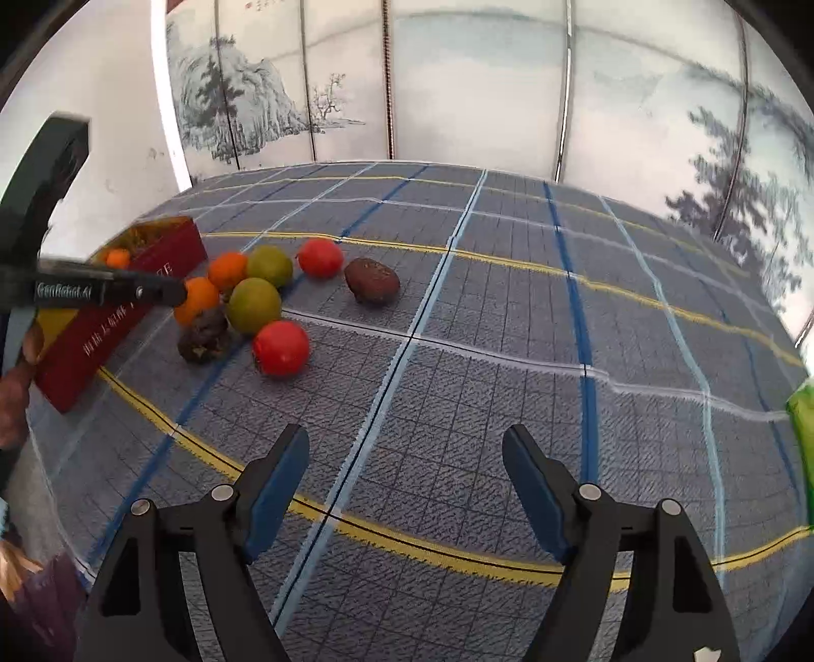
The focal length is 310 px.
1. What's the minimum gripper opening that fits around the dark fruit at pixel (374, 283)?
35mm
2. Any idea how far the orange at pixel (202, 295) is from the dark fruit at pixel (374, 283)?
132mm
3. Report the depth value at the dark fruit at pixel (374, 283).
192mm
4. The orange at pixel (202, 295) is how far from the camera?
195mm
